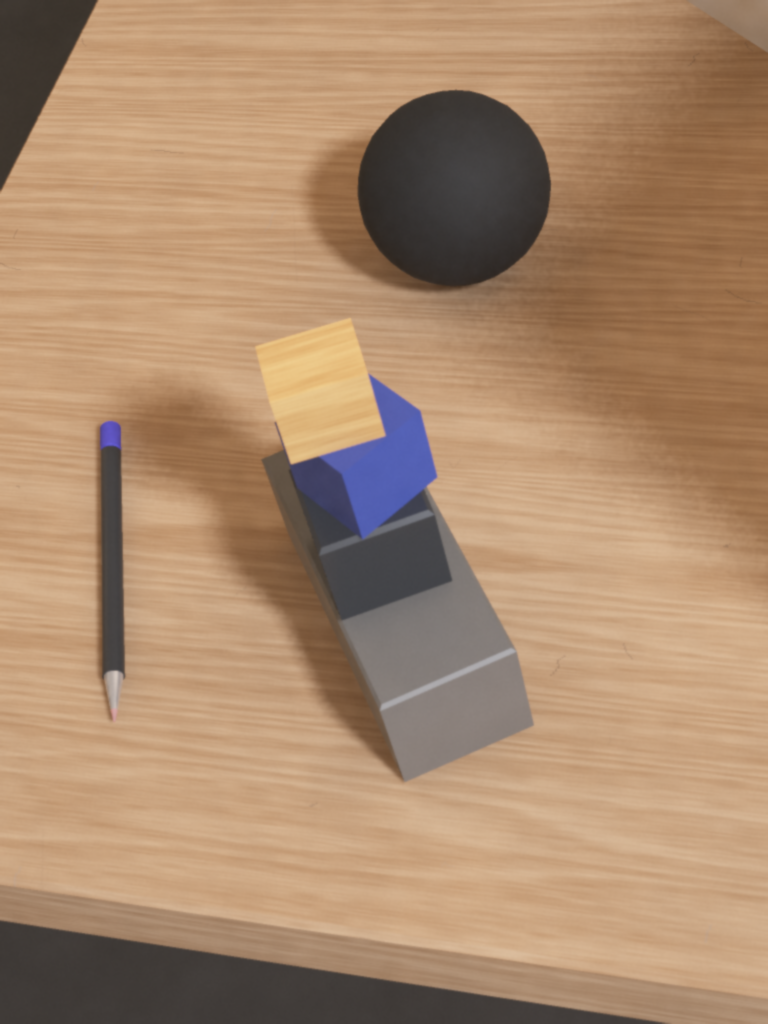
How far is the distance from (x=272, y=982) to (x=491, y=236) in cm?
99.5

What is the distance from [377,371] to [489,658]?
0.162 m

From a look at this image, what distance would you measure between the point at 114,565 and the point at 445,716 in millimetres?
138

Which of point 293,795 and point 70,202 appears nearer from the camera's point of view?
point 293,795

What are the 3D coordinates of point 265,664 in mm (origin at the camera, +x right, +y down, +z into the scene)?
(-37, 47, 598)

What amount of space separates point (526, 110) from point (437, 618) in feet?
0.877

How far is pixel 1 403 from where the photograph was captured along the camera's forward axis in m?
0.691

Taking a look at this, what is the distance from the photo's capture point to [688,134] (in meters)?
0.712

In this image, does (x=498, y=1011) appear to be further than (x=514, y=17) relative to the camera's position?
Yes

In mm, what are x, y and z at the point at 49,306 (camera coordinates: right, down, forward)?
(-124, -76, 719)

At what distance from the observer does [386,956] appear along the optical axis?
54.3 cm

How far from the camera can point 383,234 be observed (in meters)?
0.653

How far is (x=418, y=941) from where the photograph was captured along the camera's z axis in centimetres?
53.2

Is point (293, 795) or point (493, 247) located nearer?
point (293, 795)

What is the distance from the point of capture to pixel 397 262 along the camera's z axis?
66.2cm

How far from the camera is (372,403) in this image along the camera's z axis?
0.499 metres

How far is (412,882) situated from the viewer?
54.2 cm
